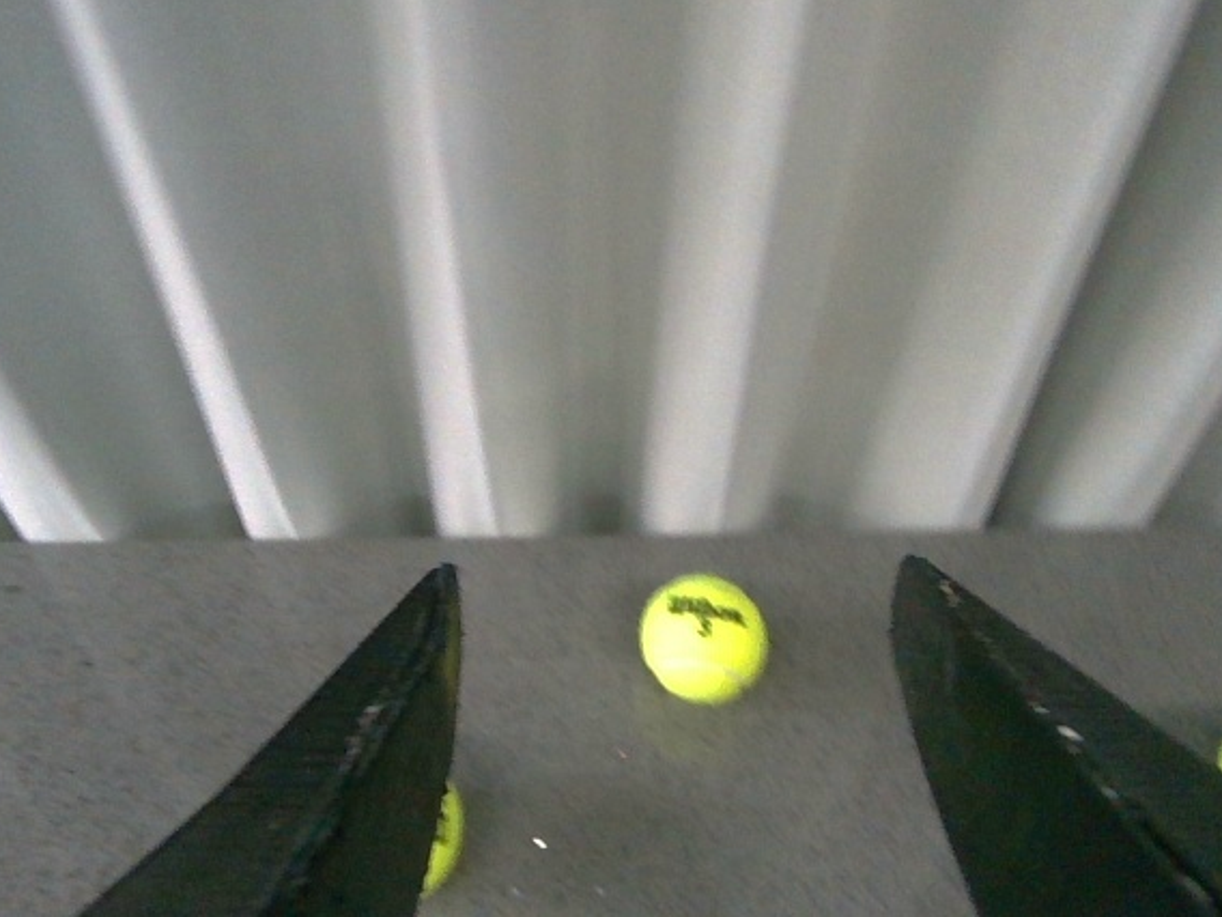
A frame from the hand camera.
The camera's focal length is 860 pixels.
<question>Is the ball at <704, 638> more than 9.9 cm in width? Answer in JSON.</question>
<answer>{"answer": false}</answer>
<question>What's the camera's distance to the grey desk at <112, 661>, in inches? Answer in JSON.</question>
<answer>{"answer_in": 19.7}</answer>
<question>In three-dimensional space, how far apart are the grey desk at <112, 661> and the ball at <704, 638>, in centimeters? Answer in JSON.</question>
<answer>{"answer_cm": 34.5}</answer>
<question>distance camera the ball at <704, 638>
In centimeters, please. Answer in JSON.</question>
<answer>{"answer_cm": 46.3}</answer>
